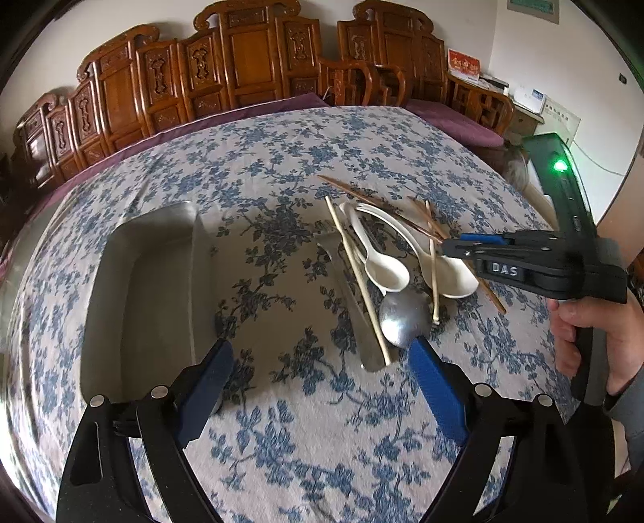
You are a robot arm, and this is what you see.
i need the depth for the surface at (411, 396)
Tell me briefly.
Around 170 millimetres.

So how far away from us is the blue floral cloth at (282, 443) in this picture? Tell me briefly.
149 millimetres.

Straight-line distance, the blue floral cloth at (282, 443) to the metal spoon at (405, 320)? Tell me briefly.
Roughly 134 millimetres.

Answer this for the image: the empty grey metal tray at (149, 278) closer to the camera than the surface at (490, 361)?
Nope.

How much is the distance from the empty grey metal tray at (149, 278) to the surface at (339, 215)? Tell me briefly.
Around 236 millimetres.

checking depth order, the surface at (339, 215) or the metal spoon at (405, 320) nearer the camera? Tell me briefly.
Should be the metal spoon at (405, 320).

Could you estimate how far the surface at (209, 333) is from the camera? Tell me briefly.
Looks like 182 millimetres.

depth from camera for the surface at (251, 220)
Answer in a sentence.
It's roughly 285 millimetres from the lens.

